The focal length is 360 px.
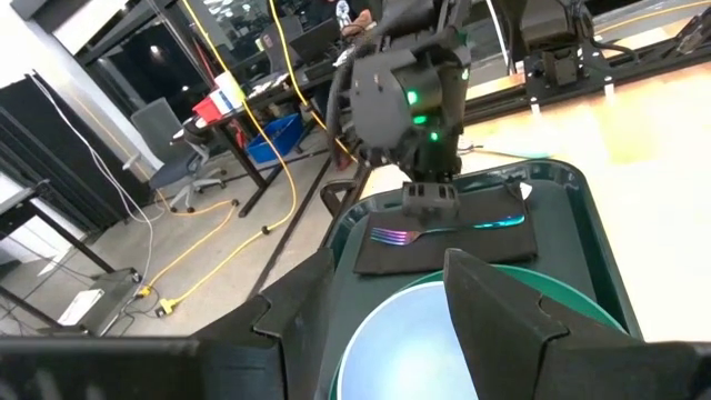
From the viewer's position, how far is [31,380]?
0.04 meters

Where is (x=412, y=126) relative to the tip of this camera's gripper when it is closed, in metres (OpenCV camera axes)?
(0.037, -0.088, 0.208)

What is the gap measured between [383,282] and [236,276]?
2.04 m

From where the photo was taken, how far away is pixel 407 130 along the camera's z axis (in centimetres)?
32.0

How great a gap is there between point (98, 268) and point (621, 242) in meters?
3.98

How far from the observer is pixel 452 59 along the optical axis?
1.101ft

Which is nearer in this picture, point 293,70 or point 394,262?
point 394,262

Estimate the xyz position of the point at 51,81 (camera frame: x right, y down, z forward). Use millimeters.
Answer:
(-3388, -1346, 3922)

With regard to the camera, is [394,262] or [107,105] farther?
[107,105]

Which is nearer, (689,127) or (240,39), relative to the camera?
(689,127)

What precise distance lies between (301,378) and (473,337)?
0.139 ft

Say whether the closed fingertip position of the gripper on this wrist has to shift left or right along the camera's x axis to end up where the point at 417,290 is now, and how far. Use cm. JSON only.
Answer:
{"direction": "right", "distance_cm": 4.2}

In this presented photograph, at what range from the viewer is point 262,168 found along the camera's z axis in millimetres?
3544

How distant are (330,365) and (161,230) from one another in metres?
3.74

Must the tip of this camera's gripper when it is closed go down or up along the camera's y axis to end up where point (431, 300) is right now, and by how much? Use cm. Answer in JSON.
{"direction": "down", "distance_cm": 6.7}

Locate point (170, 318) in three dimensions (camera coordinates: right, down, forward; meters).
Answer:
(-1.191, 0.724, 2.257)

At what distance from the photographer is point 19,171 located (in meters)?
3.64

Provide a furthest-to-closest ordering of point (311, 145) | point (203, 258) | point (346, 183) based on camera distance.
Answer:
point (311, 145) → point (203, 258) → point (346, 183)

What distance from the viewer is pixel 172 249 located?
310.0 cm

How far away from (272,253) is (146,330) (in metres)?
0.94

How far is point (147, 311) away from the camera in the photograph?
245.4 centimetres

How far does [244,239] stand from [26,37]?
11.752 feet

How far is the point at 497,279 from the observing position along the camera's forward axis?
8.2 cm

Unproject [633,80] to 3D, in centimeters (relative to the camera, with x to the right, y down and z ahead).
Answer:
(42.1, -18.9, 54.5)

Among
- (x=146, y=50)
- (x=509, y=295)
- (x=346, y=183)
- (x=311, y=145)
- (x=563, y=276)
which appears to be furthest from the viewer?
(x=146, y=50)

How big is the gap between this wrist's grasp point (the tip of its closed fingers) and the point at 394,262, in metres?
0.37

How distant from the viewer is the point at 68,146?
3.89m
